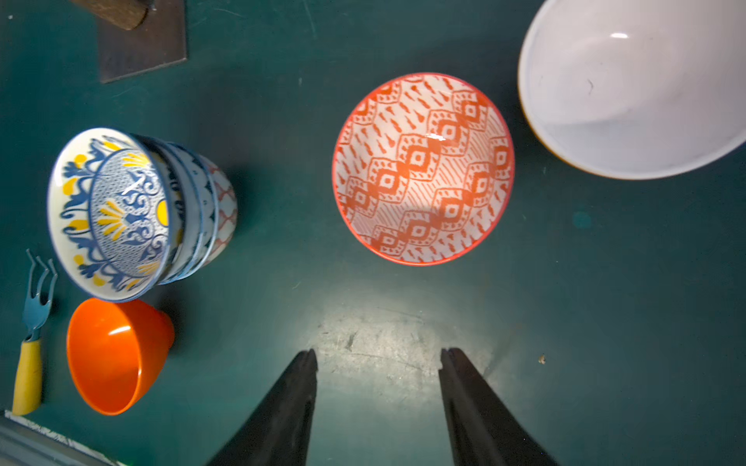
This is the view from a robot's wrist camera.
The physical width of the patterned bowl seen at [423, 164] comes out to 4.7 inches.
The patterned bowl seen at [423, 164] appears at a camera distance of 8.4 inches.
Comparing how far the glossy orange bowl seen at [120, 335] and the white bowl seen at [633, 70] are from the camera, the farther is the glossy orange bowl.
